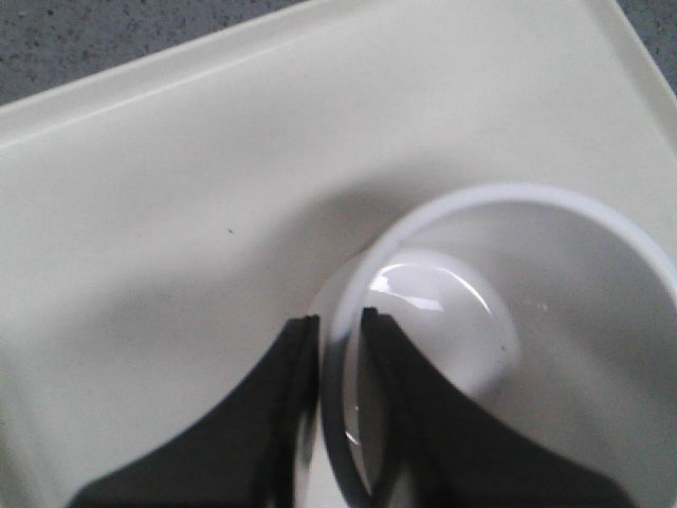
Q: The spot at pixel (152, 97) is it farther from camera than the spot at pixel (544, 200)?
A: Yes.
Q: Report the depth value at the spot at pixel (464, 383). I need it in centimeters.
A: The distance between the camera and the spot at pixel (464, 383) comes out to 18.9 centimeters.
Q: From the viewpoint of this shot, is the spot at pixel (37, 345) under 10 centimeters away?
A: No.
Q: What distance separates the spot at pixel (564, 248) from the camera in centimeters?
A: The z-distance from the camera to the spot at pixel (564, 248) is 14.8 centimeters.
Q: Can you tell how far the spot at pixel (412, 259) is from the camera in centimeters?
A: From the lens, the spot at pixel (412, 259) is about 19.1 centimeters away.
